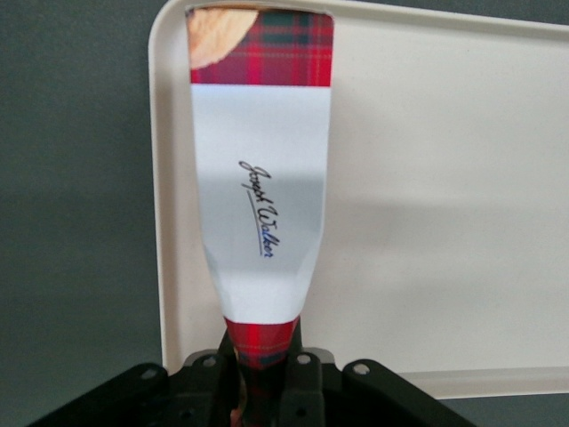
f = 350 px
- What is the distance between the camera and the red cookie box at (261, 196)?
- Roughly 4.2 in.
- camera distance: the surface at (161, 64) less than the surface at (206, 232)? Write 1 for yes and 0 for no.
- 0
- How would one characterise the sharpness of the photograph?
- Slightly soft, with fine detail blurred.
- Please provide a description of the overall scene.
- A black gripper at the bottom of the view is at one end of a package with red tartan sections, a plain white panel and the signature "Joseph Walker". The package is positioned over the left part of a cream-coloured tray with rounded corners. The tray rests on a dark grey-green surface.
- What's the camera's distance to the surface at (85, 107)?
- It's 7.6 in away.
